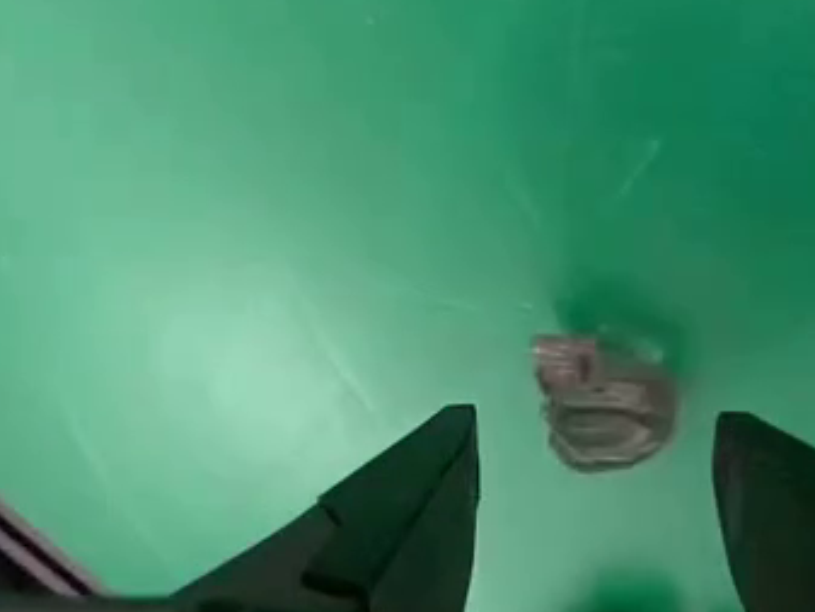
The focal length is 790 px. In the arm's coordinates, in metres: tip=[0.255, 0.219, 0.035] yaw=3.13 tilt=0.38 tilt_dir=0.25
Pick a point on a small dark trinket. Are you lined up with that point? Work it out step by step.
Small dark trinket: pixel (603, 400)
Going straight down, the gripper lands at: (616, 416)
Gap right in the image ~ -0.002 m
Gap up in the image ~ 0.002 m
Image right, in the arm's axes = (cos(yaw), sin(yaw)) = (cos(3.13), sin(3.13)) = (-1.000, 0.012)
Image up, in the arm's axes = (-sin(yaw), cos(yaw)) = (-0.012, -1.000)
Move = gap right * image right + gap up * image up = -0.002 * (-1.000, 0.012) + 0.002 * (-0.012, -1.000) = (0.002, -0.002) m
New position = tip + move = (0.255, 0.219) + (0.002, -0.002) = (0.257, 0.217) m
Distance to move = sqrt(0.002**2 + (-0.002)**2) = 0.003 m
Lined up (within 0.02 m)? 0.003 < 0.02, so yes
